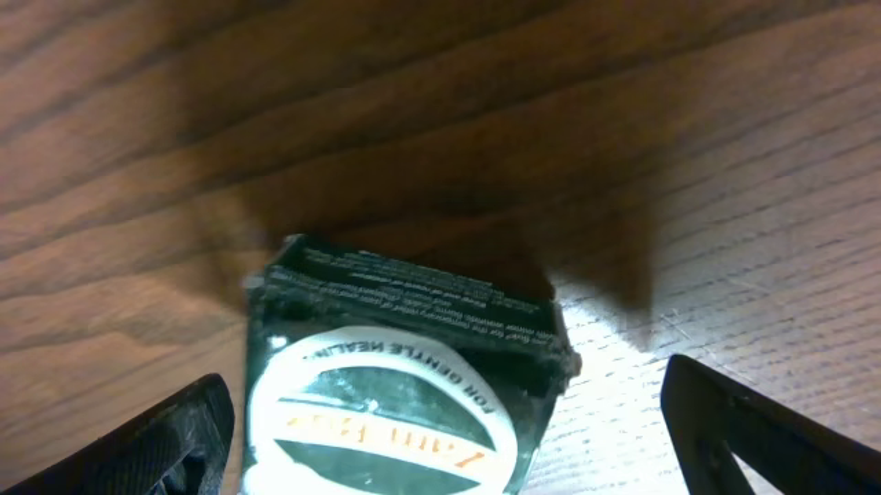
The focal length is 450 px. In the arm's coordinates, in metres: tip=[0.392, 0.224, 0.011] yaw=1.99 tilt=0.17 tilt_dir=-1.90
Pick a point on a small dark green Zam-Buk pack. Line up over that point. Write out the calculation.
Small dark green Zam-Buk pack: at (415, 365)
Going straight down, the gripper lands at: (435, 409)
Gap right in the image ≈ -0.003 m
Gap up in the image ≈ 0.015 m
Image right, in the arm's axes = (cos(yaw), sin(yaw)) = (cos(1.99), sin(1.99)) = (-0.407, 0.913)
Image up, in the arm's axes = (-sin(yaw), cos(yaw)) = (-0.913, -0.407)
Move = gap right × image right + gap up × image up = -0.003 × (-0.407, 0.913) + 0.015 × (-0.913, -0.407) = (-0.012, -0.009) m
Goal = tip + move = (0.392, 0.224) + (-0.012, -0.009) = (0.380, 0.215) m
Length of the move = √((-0.012)² + (-0.009)²) = 0.015 m
Lined up already (within 0.02 m)? 0.015 < 0.02, so yes
